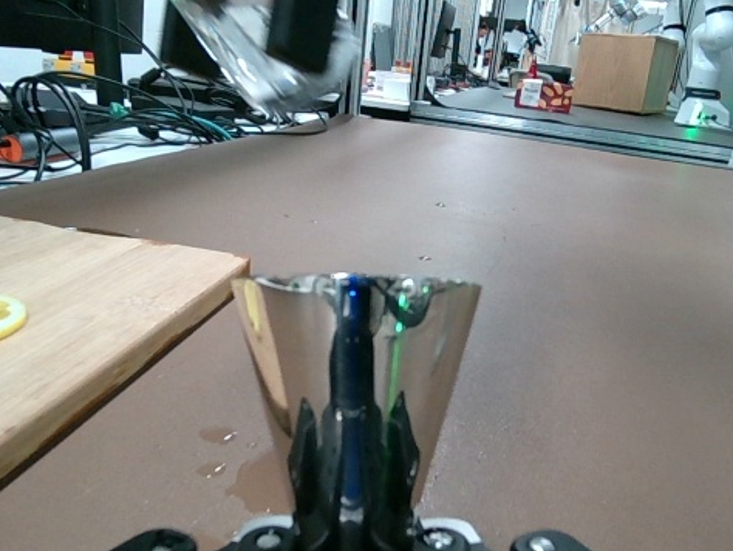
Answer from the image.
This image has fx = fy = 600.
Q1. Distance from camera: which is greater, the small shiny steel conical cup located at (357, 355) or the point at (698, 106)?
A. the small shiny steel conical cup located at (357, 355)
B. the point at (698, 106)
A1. B

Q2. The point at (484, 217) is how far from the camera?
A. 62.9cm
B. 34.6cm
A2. A

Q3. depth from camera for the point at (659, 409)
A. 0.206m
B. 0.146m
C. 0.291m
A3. C

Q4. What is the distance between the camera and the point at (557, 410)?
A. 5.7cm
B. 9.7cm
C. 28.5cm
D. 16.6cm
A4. C

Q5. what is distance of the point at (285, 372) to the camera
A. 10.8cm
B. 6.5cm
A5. A

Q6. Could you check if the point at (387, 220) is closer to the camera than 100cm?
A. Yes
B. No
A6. A

